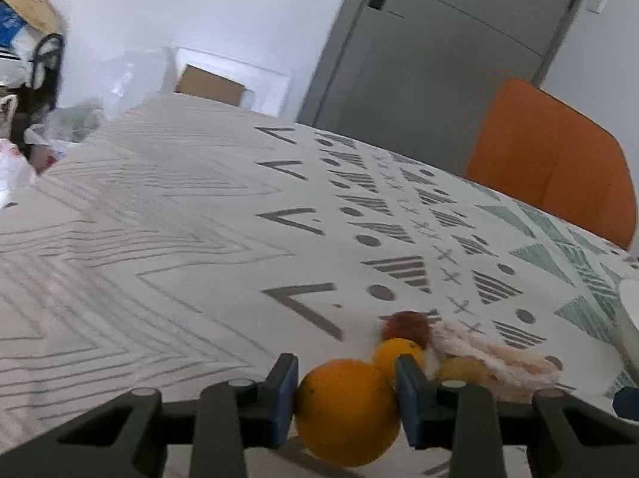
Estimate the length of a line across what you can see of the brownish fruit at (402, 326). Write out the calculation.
Real size: about 2.4 cm
Edge pixels: (385, 322), (429, 332)
Apparent size = sqrt((429 - 385)^2 + (332 - 322)^2) = 45 px
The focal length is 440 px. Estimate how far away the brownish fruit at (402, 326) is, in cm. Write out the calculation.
Distance from the camera = focal length * real size / apparent size = 440 * 2.4 / 45 = 23.5 cm
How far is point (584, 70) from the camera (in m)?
1.422
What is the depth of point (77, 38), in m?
1.316
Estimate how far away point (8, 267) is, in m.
0.165
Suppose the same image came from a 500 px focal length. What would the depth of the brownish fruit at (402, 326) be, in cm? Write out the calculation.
Distance from the camera = focal length * real size / apparent size = 500 * 2.4 / 45 = 26.7 cm
